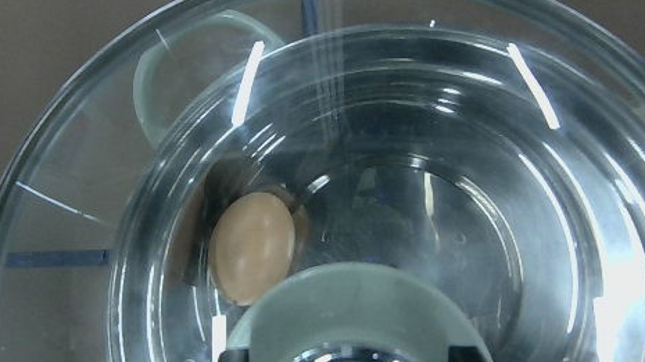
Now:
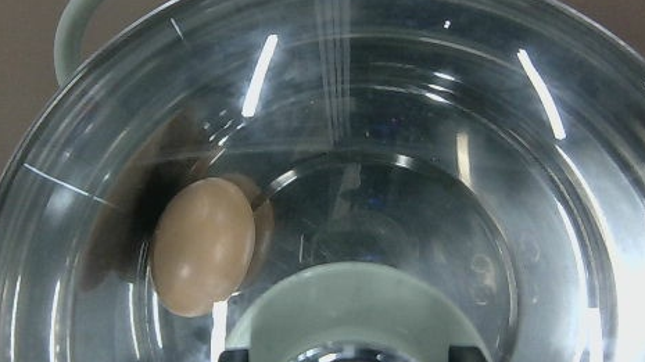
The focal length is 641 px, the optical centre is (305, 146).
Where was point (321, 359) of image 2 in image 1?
moved
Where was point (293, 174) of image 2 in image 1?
[324, 179]
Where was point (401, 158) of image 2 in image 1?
[414, 160]
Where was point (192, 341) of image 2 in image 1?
hidden
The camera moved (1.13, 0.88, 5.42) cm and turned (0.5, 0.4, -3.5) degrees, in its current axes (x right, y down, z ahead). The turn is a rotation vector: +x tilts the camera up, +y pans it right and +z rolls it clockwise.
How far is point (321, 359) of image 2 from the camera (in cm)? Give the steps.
Match in image 1: it moved, so can't triangulate
Estimated depth ≈ 14.1 cm
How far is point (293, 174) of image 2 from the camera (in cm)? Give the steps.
Match in image 1: (324, 179)
Lens distortion: small
Without the rotation = (324, 179) rotated by (-0.5, -0.4, 3.5) degrees = (317, 186)
Disparity in x = 317 − 293 = 24 px
Pixels from centre = 317 − 305 = 12 px
Depth = (focal length × move right − pixels from centre × move ahead) ÷ disparity = (641 × 1.13 − 12 × 5.42) ÷ 24 = (724.33 − 65.04) ÷ 24 = 659.29 ÷ 24 = 27.5 cm
